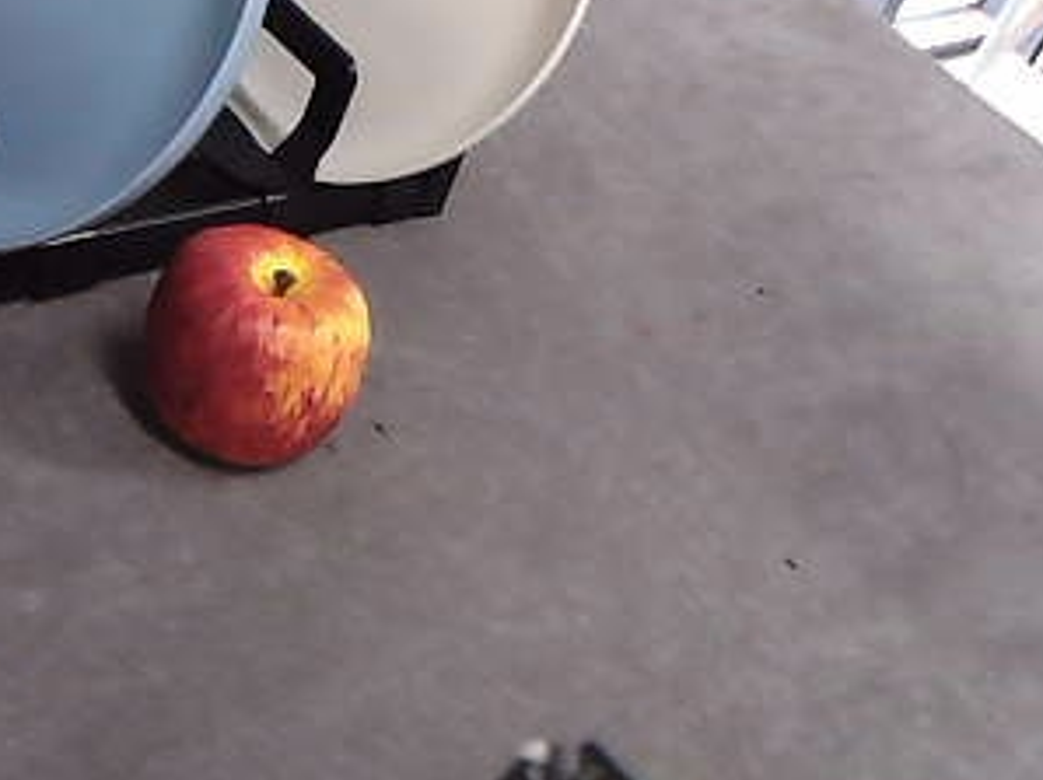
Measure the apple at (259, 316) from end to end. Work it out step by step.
Actual size ~ 7.5 cm
Edges: (259, 229), (259, 466)
Size in pixels = 466 - 229 = 237 px
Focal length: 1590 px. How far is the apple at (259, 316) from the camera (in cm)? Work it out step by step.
Distance from the camera = focal length * actual size / size in pixels = 1590 * 7.5 / 237 = 50.3 cm
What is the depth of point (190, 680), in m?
0.454
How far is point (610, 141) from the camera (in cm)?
78.7
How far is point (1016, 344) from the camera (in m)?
0.802
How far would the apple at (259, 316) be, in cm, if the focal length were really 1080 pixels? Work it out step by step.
Distance from the camera = focal length * actual size / size in pixels = 1080 * 7.5 / 237 = 34.2 cm
